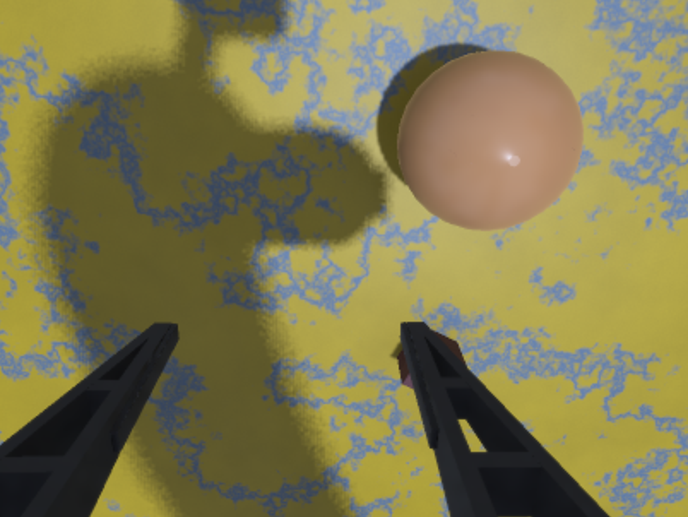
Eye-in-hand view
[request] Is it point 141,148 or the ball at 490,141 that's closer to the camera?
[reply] ball at 490,141
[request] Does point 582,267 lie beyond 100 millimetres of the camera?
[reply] Yes.
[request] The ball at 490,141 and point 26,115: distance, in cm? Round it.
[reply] 20
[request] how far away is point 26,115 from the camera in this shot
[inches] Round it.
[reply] 8
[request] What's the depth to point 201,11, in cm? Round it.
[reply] 19
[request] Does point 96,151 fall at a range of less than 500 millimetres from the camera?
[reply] Yes.
